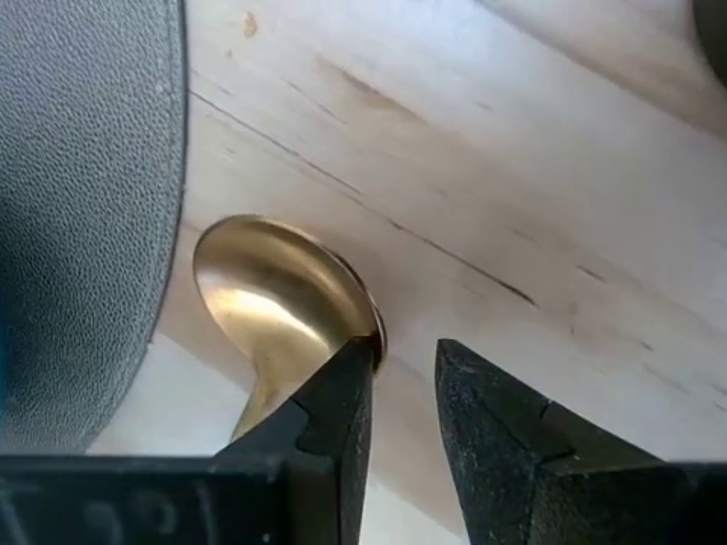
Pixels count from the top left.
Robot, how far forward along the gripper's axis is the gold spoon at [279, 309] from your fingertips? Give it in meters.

0.018 m

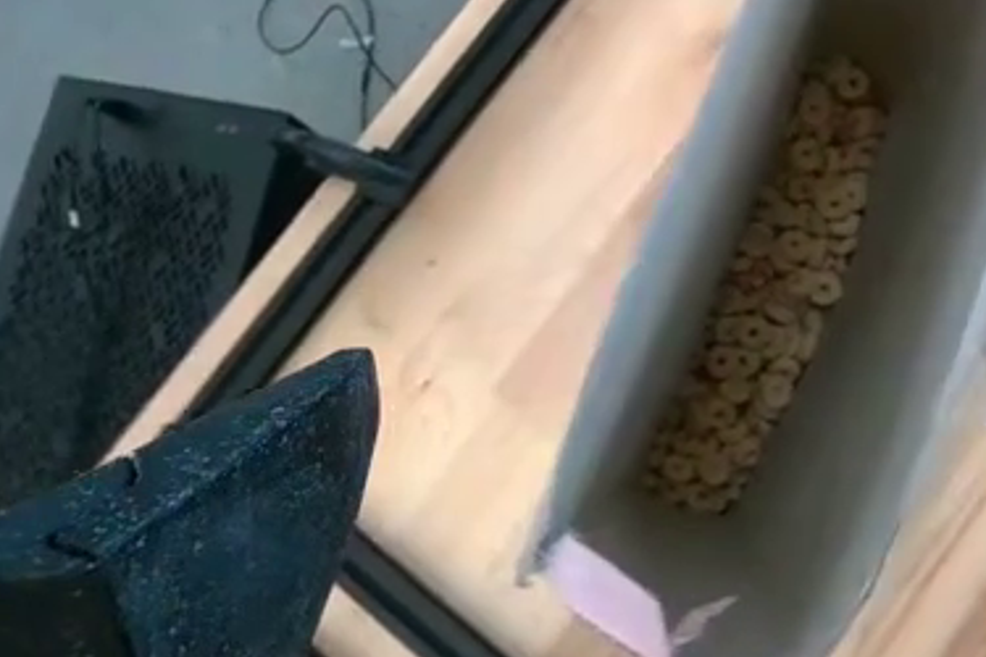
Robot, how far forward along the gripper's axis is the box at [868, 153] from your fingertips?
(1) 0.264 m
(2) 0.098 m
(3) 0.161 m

1

